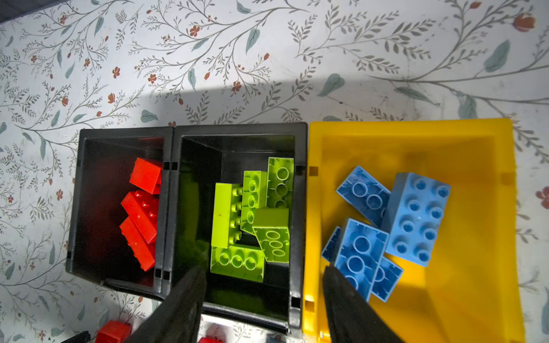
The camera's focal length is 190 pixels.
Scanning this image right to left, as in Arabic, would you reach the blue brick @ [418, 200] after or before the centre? Before.
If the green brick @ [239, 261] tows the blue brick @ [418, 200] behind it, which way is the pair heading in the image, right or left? Left.
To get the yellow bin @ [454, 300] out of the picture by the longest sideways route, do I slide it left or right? Left.
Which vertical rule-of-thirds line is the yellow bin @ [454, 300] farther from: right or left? Left.
